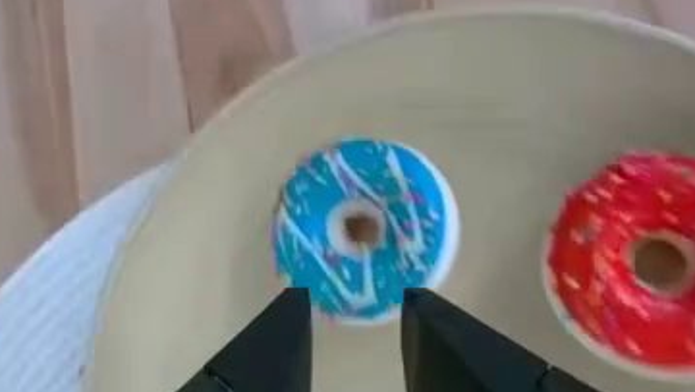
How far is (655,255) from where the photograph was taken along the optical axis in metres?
0.142

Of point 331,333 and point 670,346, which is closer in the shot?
point 670,346

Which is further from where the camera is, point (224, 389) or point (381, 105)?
point (381, 105)

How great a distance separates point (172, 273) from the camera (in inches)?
7.00

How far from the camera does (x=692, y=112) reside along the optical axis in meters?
0.147

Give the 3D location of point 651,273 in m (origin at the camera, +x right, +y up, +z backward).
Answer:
(0.066, -0.017, -0.141)

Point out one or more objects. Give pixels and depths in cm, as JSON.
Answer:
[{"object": "red mini donut", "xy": [668, 265], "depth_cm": 14.0}, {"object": "blue mini donut", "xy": [363, 253], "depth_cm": 15.8}]

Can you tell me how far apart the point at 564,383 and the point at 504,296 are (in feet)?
0.301

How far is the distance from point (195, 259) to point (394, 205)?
0.061 m

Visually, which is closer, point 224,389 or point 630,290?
point 224,389

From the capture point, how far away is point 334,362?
0.172 m

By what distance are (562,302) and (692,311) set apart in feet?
0.084

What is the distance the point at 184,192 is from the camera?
174mm

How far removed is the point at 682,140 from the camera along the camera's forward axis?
149 millimetres

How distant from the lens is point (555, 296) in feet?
0.479

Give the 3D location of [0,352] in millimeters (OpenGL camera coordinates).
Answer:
(-119, -54, -206)

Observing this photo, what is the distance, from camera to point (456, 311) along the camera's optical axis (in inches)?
3.81

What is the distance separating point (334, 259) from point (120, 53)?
119 millimetres
